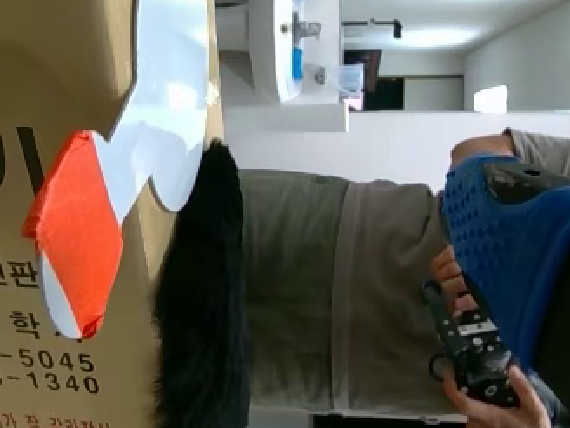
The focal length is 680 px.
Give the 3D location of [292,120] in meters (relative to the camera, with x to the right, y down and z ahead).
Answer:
(0.024, -0.312, 2.266)

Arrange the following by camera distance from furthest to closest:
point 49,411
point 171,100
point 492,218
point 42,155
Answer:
point 49,411 > point 171,100 > point 42,155 > point 492,218

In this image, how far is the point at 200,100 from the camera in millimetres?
177

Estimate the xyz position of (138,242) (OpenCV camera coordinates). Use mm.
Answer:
(-29, 6, 135)

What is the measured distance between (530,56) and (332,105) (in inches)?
34.23

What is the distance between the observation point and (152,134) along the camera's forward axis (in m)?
0.134

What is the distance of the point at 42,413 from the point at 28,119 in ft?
0.280

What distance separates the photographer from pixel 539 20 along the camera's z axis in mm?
2513

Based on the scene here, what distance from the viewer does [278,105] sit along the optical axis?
2.245 meters

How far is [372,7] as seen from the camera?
2603 mm

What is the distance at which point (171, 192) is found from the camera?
0.493ft

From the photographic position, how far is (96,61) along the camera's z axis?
0.110 meters

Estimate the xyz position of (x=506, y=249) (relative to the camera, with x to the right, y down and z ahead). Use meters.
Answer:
(0.031, 0.005, 0.098)

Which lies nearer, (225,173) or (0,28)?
(0,28)

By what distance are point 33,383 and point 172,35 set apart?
0.089 metres

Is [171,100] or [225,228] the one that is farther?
[225,228]

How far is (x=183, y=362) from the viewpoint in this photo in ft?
0.498

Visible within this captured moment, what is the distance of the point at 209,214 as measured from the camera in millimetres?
172

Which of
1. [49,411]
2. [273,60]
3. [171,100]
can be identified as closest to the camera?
[171,100]

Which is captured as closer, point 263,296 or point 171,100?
point 171,100

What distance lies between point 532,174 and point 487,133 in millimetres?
2384

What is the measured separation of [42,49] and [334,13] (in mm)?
2331

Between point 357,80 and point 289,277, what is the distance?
1.439 meters
